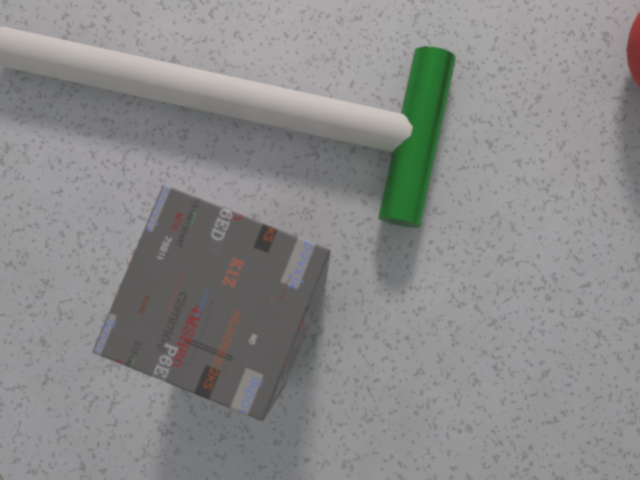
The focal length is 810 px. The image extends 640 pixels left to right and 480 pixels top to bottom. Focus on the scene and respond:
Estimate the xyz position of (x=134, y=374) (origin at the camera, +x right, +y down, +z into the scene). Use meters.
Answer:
(-0.115, 0.084, 0.504)

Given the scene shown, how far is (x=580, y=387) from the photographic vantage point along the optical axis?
1.651 ft

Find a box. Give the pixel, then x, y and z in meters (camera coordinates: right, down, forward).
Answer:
(215, 303), at (-0.040, 0.024, 0.311)

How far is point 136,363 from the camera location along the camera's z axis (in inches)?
12.15

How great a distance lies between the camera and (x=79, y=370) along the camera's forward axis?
1.655 ft

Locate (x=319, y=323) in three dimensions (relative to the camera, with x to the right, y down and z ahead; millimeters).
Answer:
(0, 52, 508)

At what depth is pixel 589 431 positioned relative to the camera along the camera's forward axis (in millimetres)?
500

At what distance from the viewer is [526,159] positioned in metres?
0.520

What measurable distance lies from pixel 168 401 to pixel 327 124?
198 mm

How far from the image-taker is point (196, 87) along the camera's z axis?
499 mm

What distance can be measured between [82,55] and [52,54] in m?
0.019

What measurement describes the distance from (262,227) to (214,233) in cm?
1.9

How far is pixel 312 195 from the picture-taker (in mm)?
517

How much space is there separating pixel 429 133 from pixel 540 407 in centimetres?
18.3

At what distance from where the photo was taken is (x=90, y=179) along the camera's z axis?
518 millimetres

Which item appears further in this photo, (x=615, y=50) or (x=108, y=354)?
(x=615, y=50)

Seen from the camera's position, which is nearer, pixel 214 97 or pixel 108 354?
pixel 108 354
